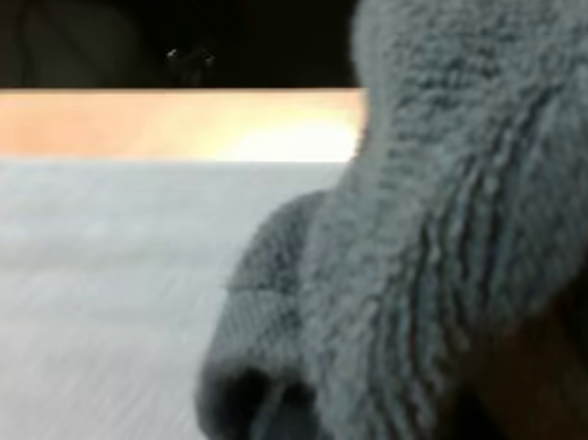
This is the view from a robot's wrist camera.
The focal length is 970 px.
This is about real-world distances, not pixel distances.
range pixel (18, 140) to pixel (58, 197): 7 cm
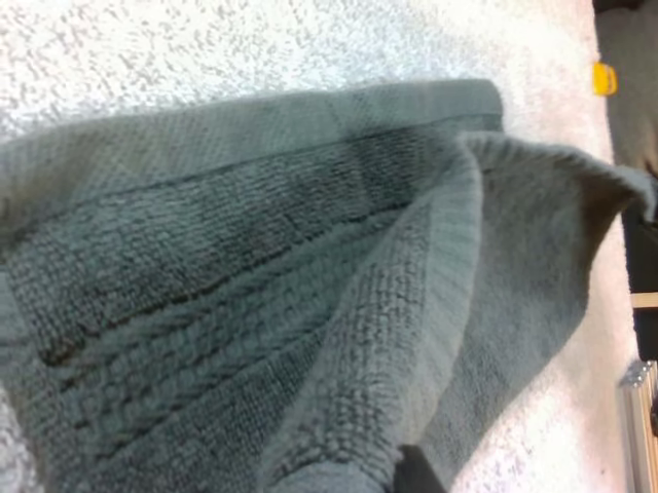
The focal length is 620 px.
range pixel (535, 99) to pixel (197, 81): 25 cm
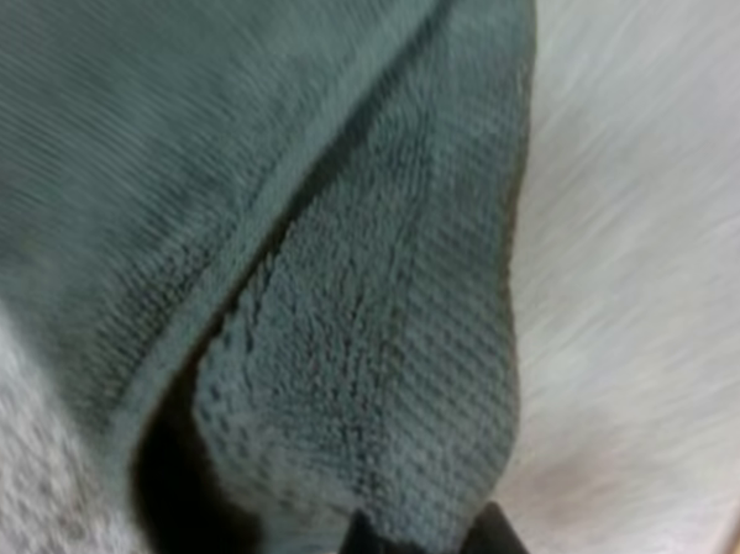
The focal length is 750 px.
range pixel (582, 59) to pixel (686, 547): 15 cm
